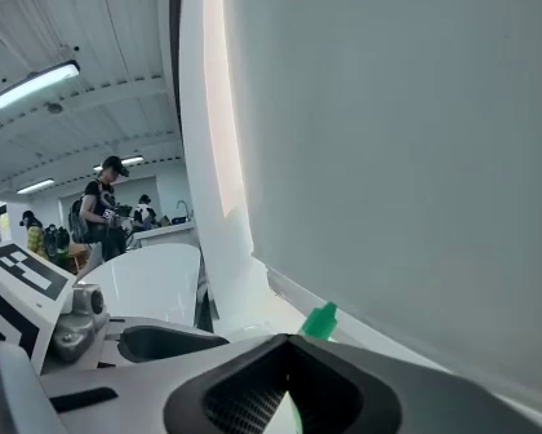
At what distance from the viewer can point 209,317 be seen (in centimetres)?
62.5

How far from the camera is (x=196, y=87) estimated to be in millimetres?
620

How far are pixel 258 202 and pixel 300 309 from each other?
0.37 meters

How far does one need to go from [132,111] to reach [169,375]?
3.92m

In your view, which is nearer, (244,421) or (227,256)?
(244,421)

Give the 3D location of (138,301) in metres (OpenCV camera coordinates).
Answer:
(-0.655, 0.393, 0.811)

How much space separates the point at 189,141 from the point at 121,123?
3.59m

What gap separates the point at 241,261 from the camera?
65.6 centimetres

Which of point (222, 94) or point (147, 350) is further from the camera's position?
point (222, 94)

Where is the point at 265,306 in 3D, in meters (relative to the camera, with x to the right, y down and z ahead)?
(-0.025, 0.327, 0.668)

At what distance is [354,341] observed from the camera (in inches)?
13.96

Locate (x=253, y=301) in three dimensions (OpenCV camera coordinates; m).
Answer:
(-0.067, 0.306, 0.669)

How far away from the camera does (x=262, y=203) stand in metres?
0.50

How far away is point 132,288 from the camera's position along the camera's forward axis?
2.846 ft

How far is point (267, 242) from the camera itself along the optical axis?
0.51 meters

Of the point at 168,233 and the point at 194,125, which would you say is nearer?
the point at 194,125

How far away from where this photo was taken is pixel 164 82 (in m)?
2.28

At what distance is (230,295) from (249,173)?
411 mm

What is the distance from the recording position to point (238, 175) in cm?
64.5

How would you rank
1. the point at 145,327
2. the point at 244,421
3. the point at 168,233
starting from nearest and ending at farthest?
the point at 244,421 < the point at 145,327 < the point at 168,233

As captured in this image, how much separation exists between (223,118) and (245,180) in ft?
0.77

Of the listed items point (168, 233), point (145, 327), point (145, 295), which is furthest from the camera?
point (168, 233)

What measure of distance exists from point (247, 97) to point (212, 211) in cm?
35.4
